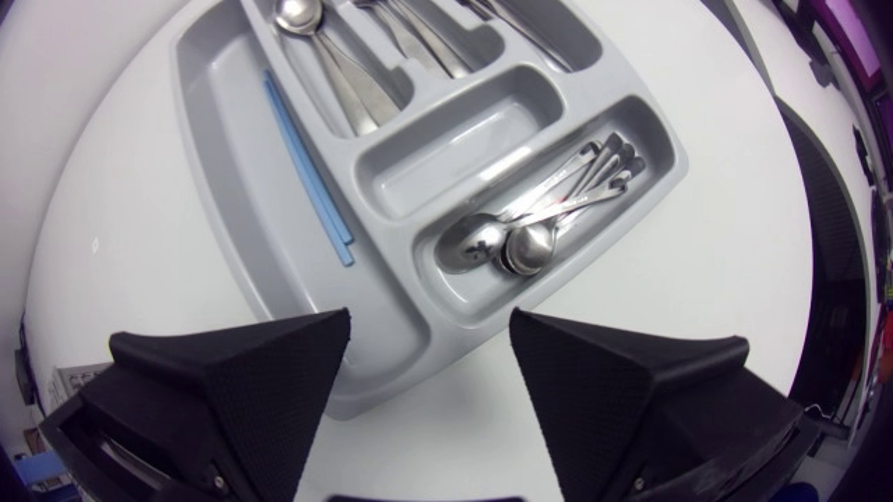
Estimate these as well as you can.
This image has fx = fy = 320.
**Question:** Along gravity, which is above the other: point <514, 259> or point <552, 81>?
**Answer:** Point <552, 81>.

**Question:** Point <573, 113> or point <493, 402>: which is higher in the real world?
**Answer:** Point <573, 113>.

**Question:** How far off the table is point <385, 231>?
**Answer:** ~4.1 cm.

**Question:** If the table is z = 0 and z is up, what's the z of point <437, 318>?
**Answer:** ~3.5 cm.

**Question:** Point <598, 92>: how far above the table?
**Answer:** ~4.0 cm.

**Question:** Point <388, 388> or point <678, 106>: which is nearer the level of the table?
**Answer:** Point <678, 106>.

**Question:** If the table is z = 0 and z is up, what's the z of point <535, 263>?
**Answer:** ~2.0 cm.

